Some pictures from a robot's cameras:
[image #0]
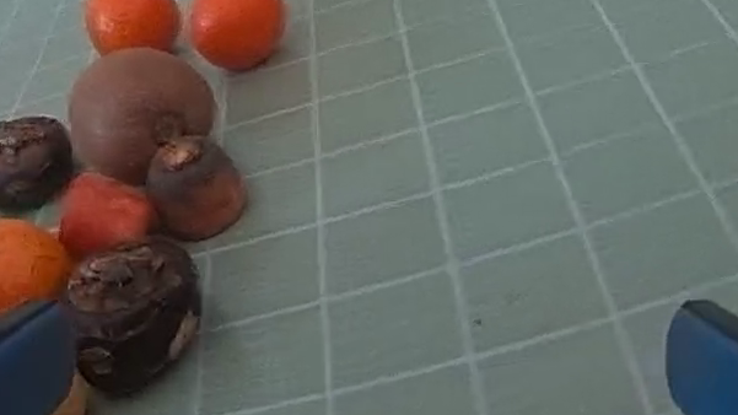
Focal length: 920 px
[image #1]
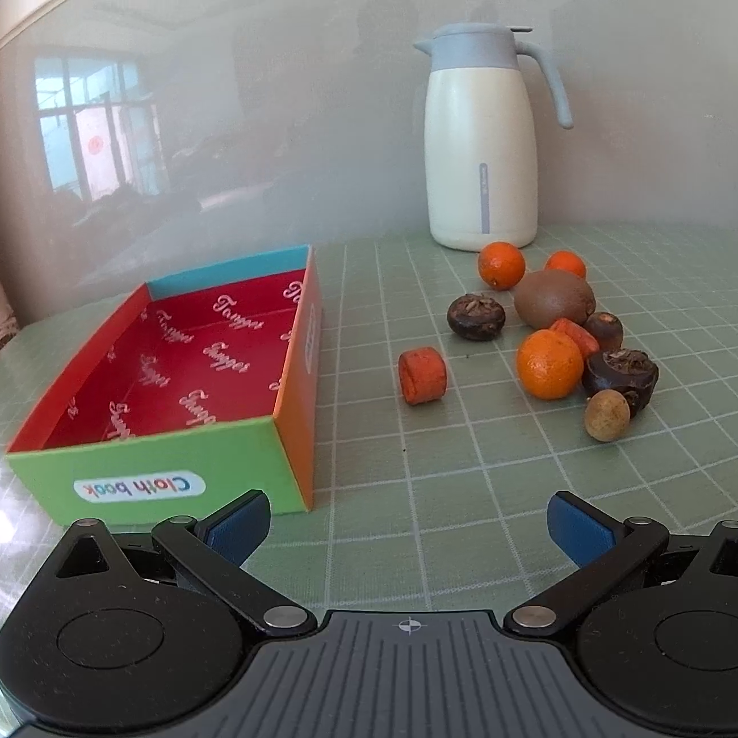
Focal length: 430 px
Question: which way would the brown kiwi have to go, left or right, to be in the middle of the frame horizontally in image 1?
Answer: left

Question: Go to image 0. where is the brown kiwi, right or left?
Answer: left

